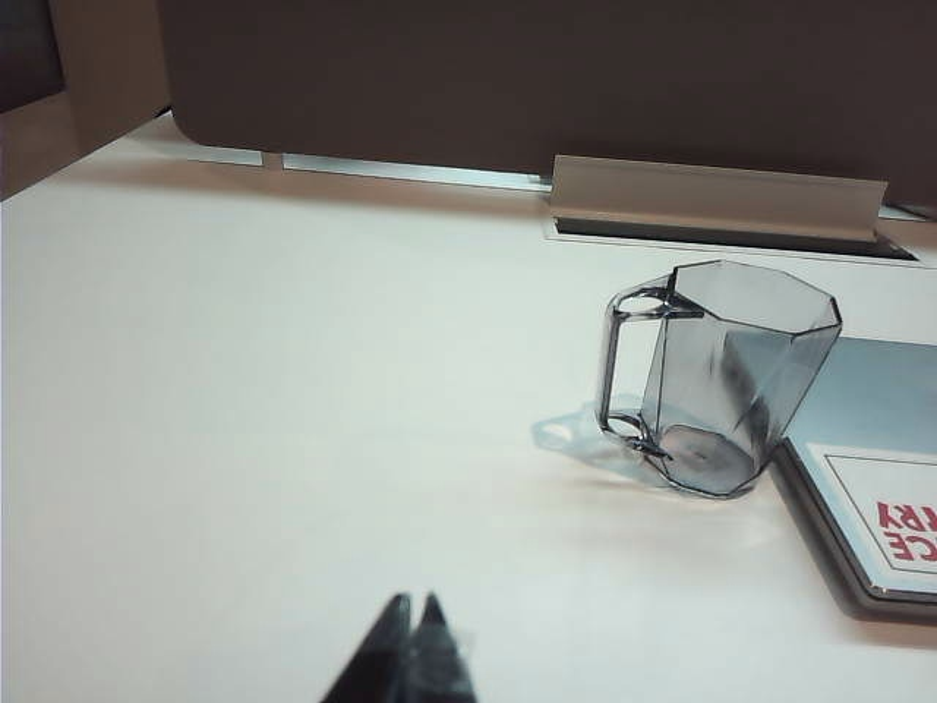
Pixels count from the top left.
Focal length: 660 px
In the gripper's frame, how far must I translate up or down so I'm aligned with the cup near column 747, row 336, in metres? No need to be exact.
You'd move 0.05 metres down.

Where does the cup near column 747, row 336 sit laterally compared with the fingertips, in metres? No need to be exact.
It's 0.12 metres to the right.

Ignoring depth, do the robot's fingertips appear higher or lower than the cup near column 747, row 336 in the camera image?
The robot's fingertips are lower in the camera image.

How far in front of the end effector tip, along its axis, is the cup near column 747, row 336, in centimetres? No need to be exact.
19 centimetres in the pointing direction.

